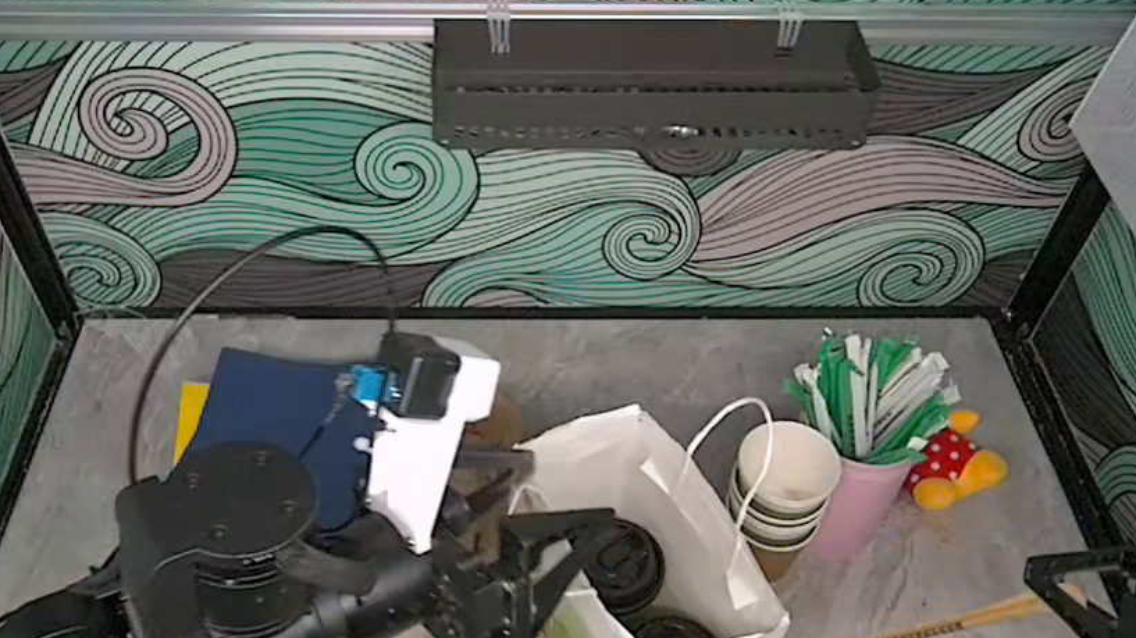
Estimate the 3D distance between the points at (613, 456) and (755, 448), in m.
0.149
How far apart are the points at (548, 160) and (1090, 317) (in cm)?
64.4
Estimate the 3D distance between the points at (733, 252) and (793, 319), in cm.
11.9
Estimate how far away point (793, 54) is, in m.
0.966
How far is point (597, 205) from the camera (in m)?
1.161
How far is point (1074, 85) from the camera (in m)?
1.041
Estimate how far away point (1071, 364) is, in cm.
119.0
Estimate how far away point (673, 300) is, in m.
1.254
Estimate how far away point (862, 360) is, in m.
0.926
